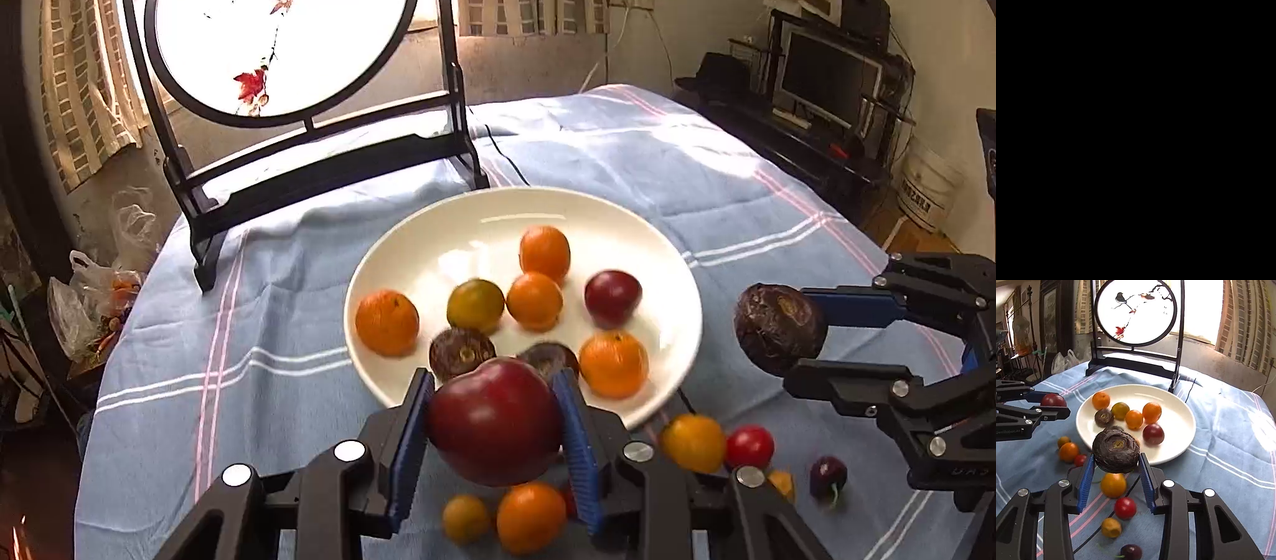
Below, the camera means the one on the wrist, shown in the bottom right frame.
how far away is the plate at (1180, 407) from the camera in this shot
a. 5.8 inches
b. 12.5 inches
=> b
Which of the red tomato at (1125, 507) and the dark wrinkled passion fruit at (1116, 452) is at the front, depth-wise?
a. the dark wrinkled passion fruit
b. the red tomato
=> a
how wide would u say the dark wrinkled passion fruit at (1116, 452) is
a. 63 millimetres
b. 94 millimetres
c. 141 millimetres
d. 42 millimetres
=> d
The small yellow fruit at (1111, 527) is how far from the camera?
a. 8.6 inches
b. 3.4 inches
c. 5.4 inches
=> c
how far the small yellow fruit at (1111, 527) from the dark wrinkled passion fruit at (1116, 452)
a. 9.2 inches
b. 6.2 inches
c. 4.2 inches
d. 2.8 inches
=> c
